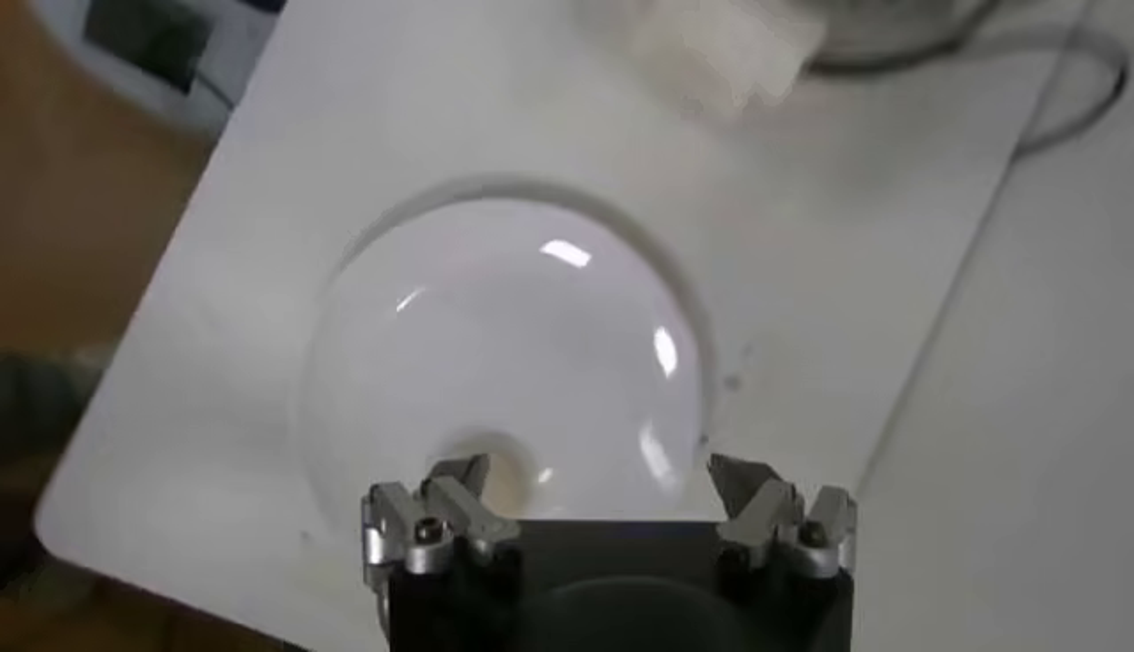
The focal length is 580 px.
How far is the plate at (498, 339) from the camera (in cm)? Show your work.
Real span ≈ 30.7 cm
Edge pixels: (312, 358), (699, 358)
Span in pixels = 699 − 312 = 387 px
Depth = focal length × real span ÷ span in pixels = 580 × 30.7 ÷ 387 = 46.0 cm
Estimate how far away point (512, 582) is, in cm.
13.9
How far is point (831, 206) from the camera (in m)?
0.499
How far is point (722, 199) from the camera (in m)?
0.485
